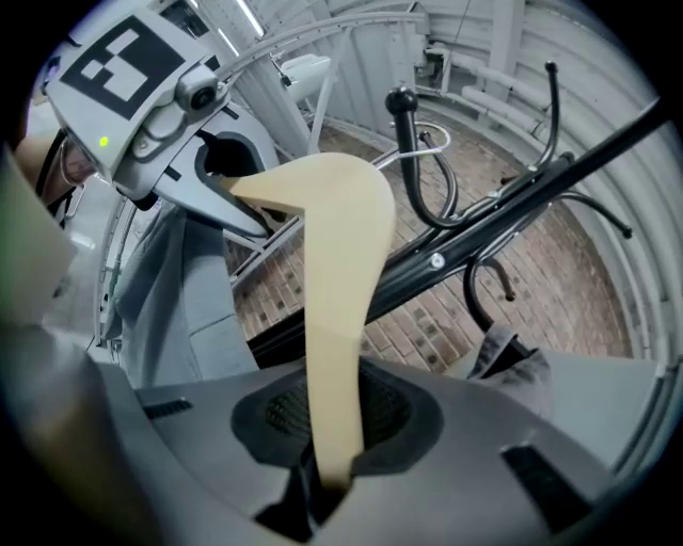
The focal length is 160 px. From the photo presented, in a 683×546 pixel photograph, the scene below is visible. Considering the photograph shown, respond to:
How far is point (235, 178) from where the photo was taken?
0.359 ft

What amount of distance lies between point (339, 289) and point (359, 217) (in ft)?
0.13

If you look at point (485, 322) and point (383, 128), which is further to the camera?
point (383, 128)

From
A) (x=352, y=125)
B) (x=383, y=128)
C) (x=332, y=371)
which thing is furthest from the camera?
(x=352, y=125)

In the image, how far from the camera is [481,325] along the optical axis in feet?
0.34

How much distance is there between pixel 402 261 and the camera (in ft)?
0.42

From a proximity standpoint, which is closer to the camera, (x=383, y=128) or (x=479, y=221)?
(x=479, y=221)

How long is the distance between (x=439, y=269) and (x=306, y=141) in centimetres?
59.3

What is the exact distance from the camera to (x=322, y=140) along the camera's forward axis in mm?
979

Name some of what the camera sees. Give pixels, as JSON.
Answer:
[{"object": "hook", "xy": [427, 145]}]

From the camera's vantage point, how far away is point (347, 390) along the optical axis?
0.07 metres

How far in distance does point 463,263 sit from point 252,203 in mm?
181

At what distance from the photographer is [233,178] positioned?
11.0 centimetres

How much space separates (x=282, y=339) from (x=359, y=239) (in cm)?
12.9

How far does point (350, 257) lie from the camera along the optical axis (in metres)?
0.08

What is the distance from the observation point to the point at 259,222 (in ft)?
0.40

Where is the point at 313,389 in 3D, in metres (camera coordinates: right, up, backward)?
(-0.014, -0.057, -0.068)

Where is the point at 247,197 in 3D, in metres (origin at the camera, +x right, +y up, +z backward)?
(-0.070, 0.055, -0.102)
